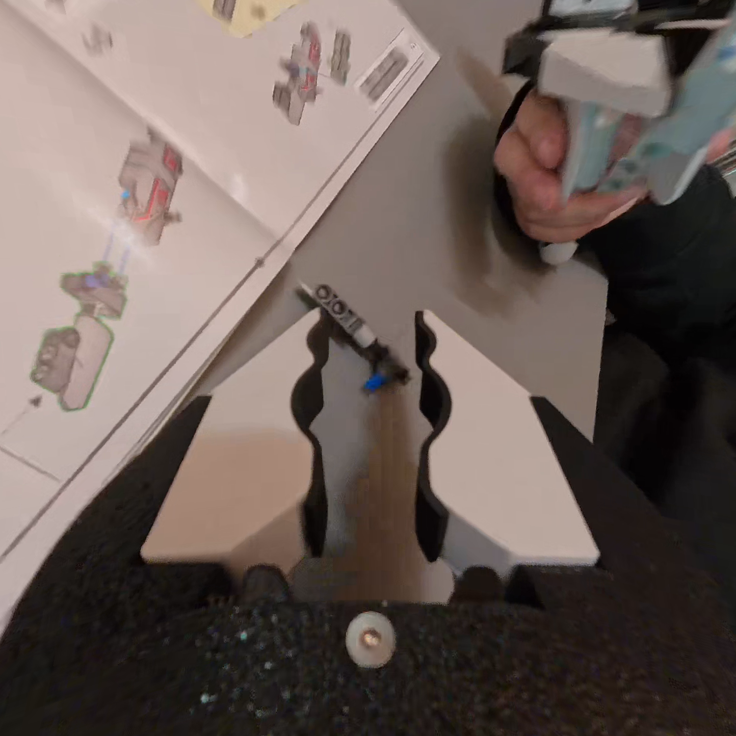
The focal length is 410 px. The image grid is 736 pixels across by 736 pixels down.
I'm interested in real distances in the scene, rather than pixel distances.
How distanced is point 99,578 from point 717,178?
398mm

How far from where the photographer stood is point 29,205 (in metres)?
0.110

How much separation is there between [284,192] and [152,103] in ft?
0.178

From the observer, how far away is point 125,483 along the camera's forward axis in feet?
0.247

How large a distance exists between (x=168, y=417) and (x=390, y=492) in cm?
9.1

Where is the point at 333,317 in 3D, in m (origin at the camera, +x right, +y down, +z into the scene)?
(-0.014, -0.021, 0.168)

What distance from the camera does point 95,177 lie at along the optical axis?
0.115 metres

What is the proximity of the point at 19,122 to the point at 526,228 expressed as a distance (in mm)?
227

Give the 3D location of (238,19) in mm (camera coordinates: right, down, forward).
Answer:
(-58, -156, 180)

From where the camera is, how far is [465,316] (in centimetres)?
22.1

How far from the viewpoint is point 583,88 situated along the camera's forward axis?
0.430 feet

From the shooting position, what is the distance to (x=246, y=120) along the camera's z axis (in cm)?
17.0

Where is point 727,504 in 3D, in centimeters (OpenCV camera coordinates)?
(21.8, 8.3, 24.8)

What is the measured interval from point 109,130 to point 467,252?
0.176 meters

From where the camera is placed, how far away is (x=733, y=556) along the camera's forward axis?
9.31 inches

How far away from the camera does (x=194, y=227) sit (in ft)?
0.418

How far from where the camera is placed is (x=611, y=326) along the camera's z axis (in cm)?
38.2

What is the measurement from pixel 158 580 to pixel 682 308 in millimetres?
411
